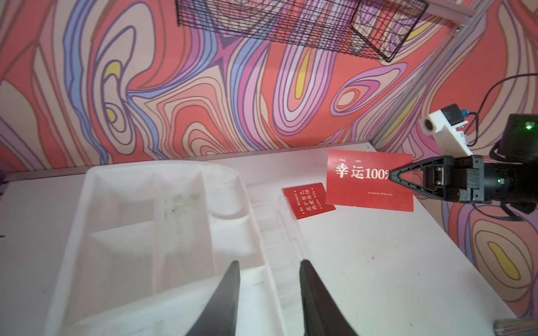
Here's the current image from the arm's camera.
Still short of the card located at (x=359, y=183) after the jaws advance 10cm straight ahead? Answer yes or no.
Yes.
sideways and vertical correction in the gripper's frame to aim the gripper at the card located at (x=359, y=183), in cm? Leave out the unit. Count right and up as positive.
+16.1, -9.3
